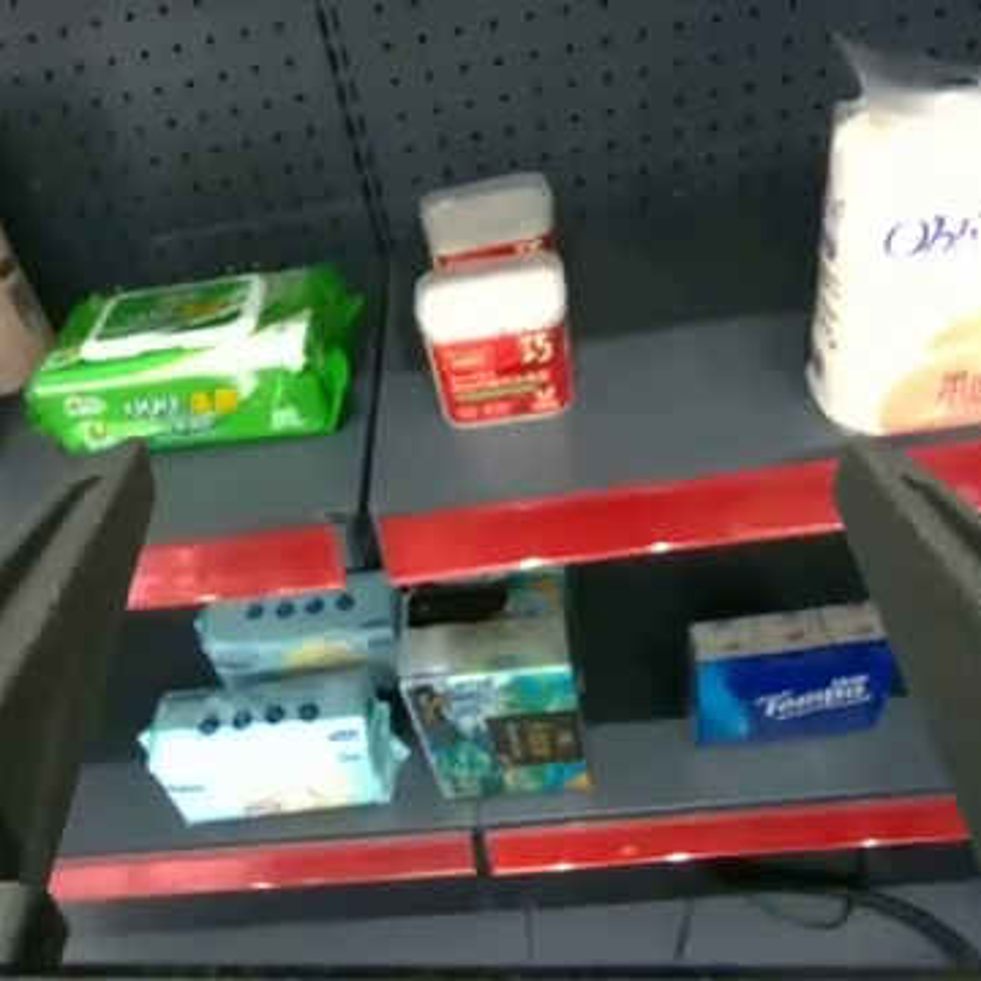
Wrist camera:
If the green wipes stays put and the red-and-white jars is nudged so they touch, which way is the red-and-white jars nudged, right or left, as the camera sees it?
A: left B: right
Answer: A
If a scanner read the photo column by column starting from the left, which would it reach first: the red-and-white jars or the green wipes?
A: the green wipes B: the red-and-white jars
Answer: A
